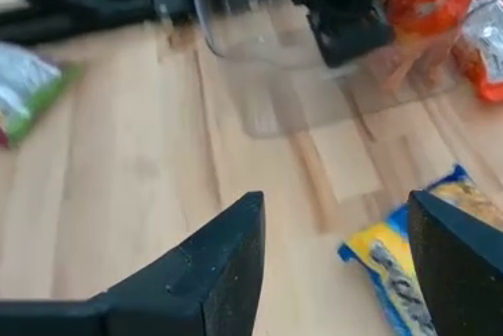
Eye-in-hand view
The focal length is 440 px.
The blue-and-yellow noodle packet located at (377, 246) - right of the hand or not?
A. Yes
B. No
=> A
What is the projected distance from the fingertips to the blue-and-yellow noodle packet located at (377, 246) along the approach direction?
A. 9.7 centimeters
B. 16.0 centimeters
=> B
